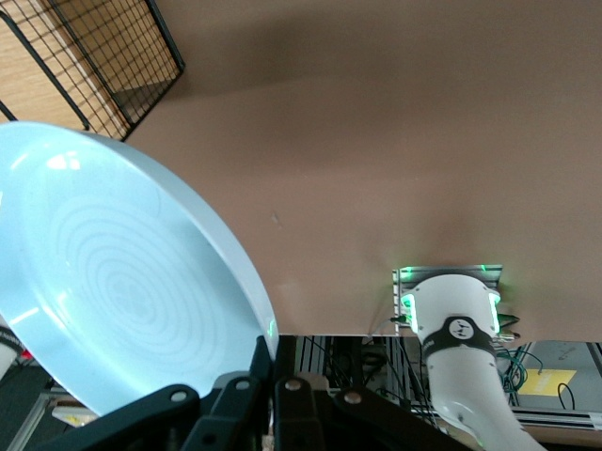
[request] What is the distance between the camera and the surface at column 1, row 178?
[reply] about 16.5 cm
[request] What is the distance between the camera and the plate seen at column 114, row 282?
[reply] about 19.1 cm
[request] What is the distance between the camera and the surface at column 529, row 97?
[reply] about 43.7 cm
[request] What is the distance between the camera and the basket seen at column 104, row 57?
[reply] about 35.7 cm
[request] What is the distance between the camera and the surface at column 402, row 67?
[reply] about 43.0 cm
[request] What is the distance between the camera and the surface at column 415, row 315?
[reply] about 68.4 cm
